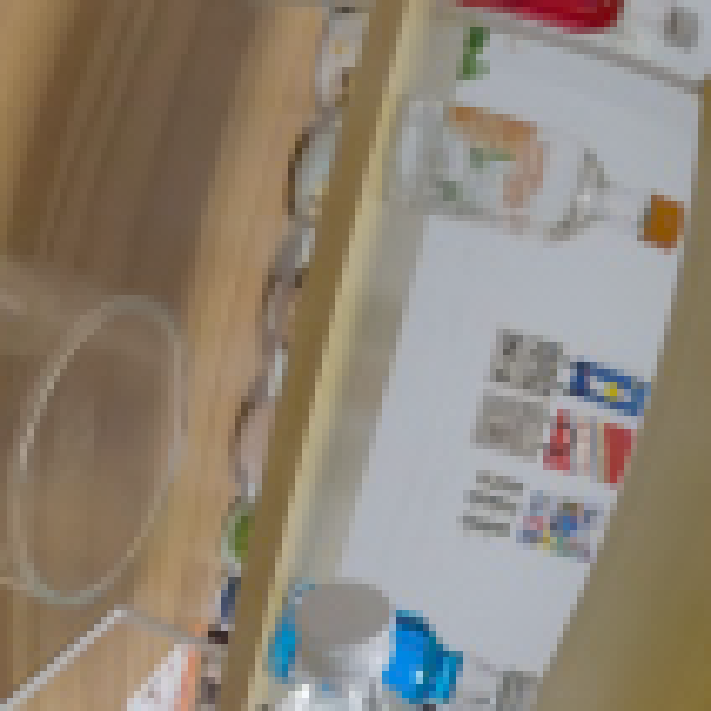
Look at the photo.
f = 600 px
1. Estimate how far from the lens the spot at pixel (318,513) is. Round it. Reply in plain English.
In this image, the depth of the spot at pixel (318,513) is roughly 21 cm.
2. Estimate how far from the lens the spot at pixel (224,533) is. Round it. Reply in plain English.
In this image, the depth of the spot at pixel (224,533) is roughly 62 cm.
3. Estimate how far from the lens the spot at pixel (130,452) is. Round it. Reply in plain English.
In this image, the depth of the spot at pixel (130,452) is roughly 13 cm.
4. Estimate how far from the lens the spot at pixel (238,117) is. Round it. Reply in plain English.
In this image, the depth of the spot at pixel (238,117) is roughly 41 cm.
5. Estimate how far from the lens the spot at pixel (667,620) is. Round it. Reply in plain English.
In this image, the depth of the spot at pixel (667,620) is roughly 21 cm.
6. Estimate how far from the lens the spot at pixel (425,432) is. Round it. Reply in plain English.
In this image, the depth of the spot at pixel (425,432) is roughly 198 cm.
